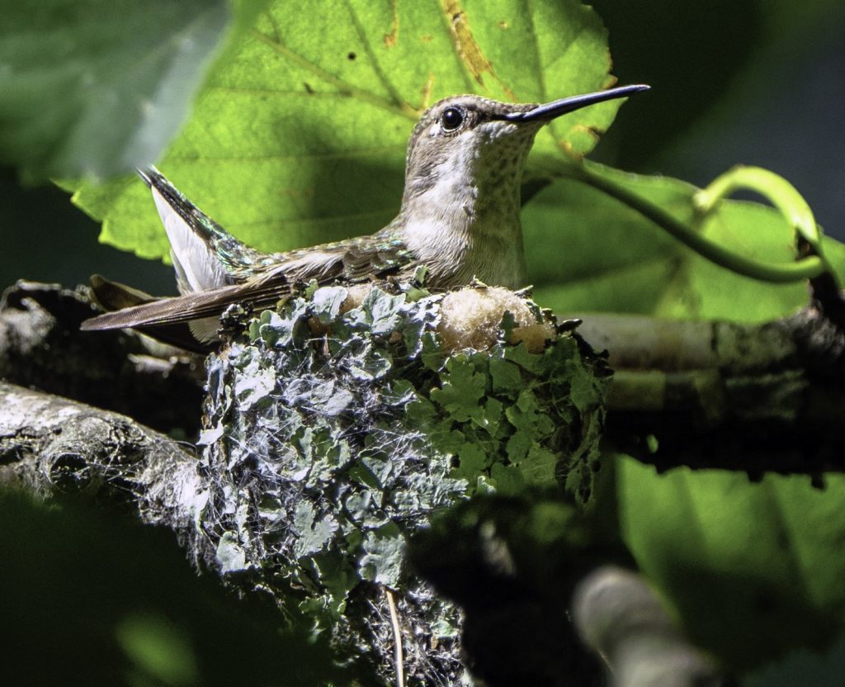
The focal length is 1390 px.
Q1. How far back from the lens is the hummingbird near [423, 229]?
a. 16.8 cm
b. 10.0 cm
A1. a

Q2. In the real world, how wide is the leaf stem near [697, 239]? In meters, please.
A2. 0.002 m

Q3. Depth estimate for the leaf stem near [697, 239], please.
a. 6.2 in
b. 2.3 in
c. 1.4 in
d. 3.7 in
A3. a

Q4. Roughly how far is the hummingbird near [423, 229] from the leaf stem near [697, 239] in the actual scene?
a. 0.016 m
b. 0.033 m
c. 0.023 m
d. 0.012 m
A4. b

